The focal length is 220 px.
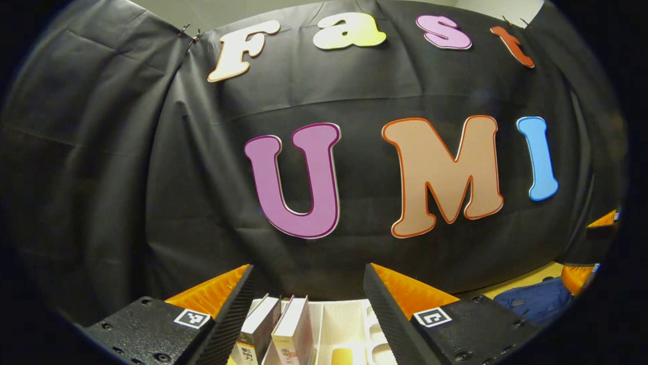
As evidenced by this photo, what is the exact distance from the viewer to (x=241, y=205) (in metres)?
0.591

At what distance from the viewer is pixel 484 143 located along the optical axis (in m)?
0.428

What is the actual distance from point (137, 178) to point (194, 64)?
2.018 feet

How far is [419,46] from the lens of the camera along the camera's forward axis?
46.8 cm

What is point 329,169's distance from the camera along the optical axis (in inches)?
17.34

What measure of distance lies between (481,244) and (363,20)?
89.3 cm

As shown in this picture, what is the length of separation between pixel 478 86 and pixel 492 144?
0.193m

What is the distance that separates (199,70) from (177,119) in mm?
305

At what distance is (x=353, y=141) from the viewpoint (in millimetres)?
489

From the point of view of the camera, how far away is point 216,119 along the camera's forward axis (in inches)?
23.89

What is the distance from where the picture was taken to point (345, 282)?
530 mm

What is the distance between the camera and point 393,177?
0.463 m

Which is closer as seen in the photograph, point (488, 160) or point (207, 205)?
point (488, 160)

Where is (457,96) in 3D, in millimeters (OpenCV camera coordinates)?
(358, -248, 438)

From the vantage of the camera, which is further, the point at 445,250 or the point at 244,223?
the point at 244,223

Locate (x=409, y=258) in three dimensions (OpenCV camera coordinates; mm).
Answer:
(217, 220, 480)
